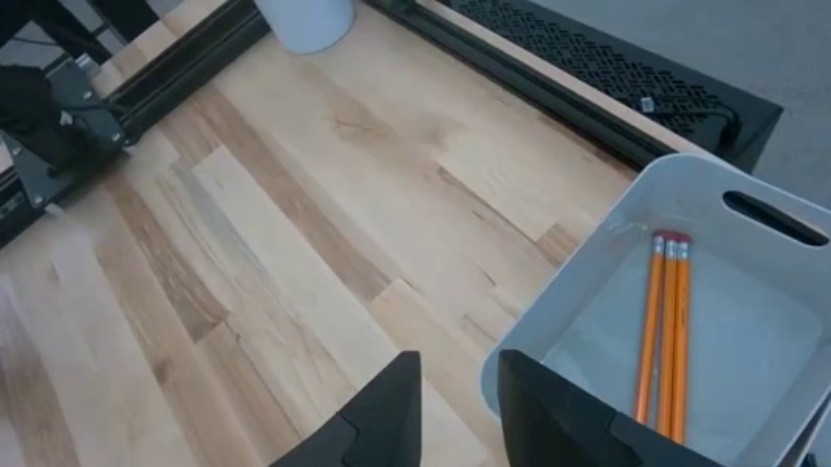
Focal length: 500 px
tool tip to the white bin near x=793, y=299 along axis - 19.4 centimeters
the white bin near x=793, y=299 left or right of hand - right
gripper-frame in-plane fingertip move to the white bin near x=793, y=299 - 22.9 centimeters to the right, 6.5 centimeters down
